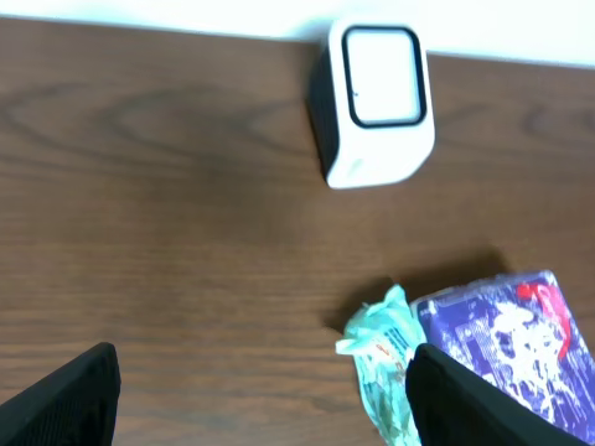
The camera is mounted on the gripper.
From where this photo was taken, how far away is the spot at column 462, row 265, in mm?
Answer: Approx. 382 millimetres
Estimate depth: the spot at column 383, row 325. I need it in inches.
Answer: Approx. 11.6 inches
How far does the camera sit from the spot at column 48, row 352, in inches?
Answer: Approx. 10.2 inches
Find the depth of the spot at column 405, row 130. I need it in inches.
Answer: Approx. 13.0 inches
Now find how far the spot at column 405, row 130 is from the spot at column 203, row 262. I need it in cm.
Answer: Approx. 19.2 centimetres
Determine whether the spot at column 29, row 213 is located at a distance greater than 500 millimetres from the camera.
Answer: No
